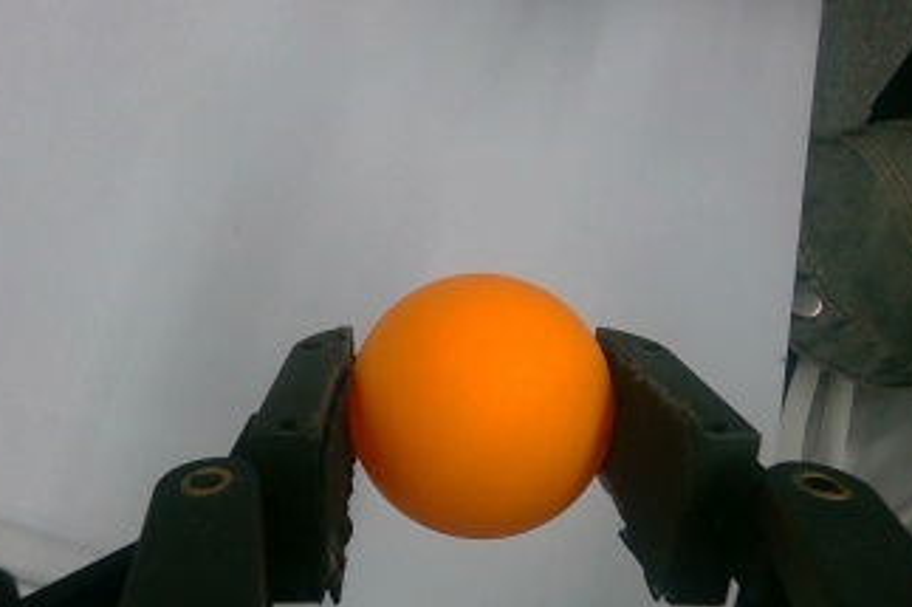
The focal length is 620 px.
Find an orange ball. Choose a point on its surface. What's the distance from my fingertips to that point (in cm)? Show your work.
Where the fingertips would meet: pixel (473, 379), depth ≈ 11.4 cm
Orange ball: pixel (481, 385), depth ≈ 7.4 cm
Ahead = object depth − fingertip depth = 7.4 − 11.4 = -4.0 cm
Right of the fingertips ≈ -0.2 cm
Down from the fingertips ≈ -0.2 cm
Total distance = √(ahead² + right² + down²) = √((-4.0)² + (-0.2)² + (-0.2)²) = 4.0 cm
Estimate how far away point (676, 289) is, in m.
0.281
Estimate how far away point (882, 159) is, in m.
0.351
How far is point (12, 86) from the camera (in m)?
0.316
